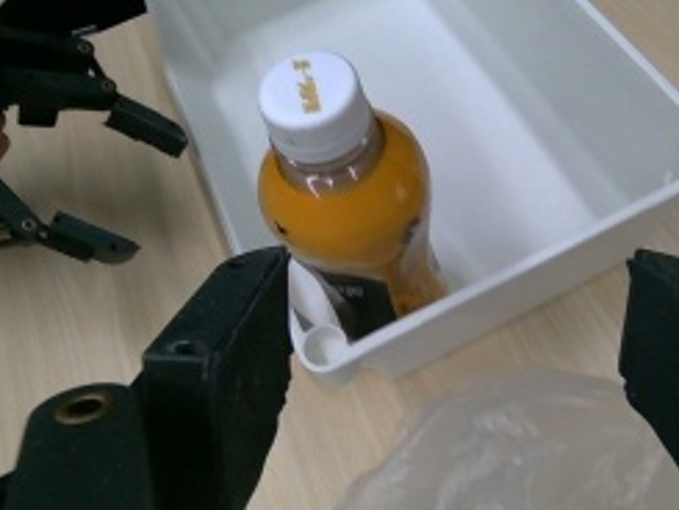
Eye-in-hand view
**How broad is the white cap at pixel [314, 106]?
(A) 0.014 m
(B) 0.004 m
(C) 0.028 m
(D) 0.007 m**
C

